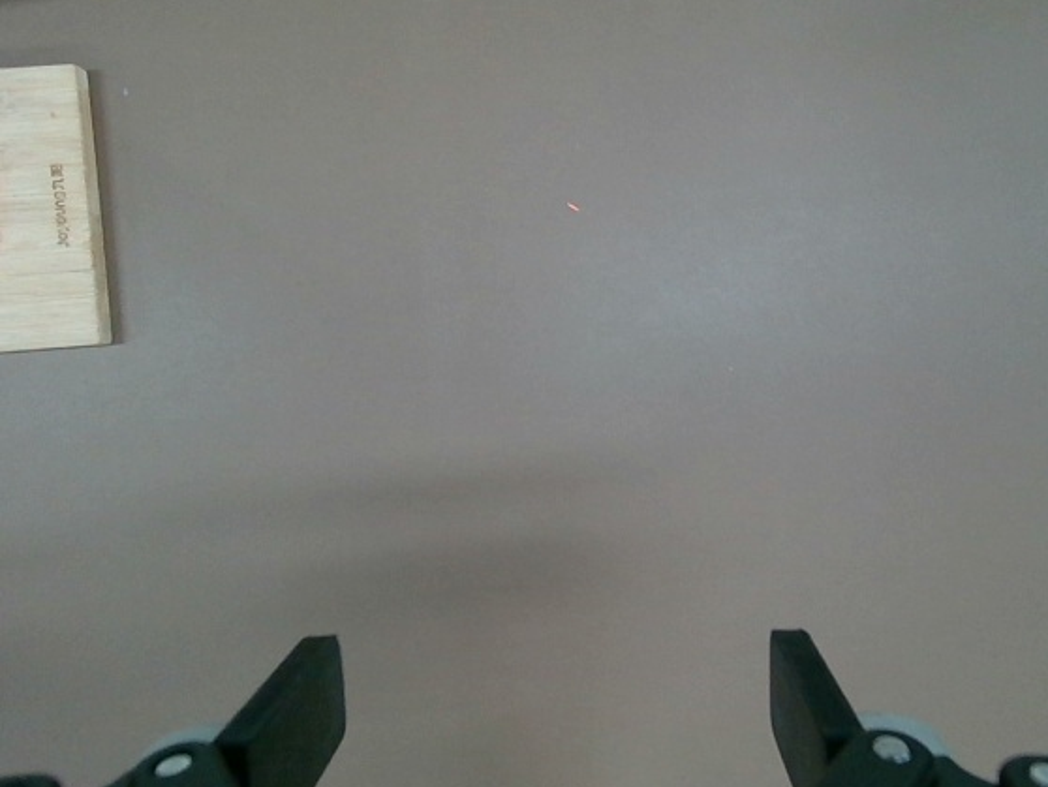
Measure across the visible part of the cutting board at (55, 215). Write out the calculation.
Real size ≈ 24.3 cm
Opposite edges: (55, 66), (55, 346)
Size in pixels = 346 - 66 = 280 px
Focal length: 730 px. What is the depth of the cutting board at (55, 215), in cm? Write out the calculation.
Depth = focal length * real size / size in pixels = 730 * 24.3 / 280 = 63.4 cm
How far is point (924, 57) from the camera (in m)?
0.635
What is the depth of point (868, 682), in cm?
65.1
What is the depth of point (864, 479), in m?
0.646
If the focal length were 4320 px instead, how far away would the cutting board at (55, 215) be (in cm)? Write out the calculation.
Depth = focal length * real size / size in pixels = 4320 * 24.3 / 280 = 374.9 cm
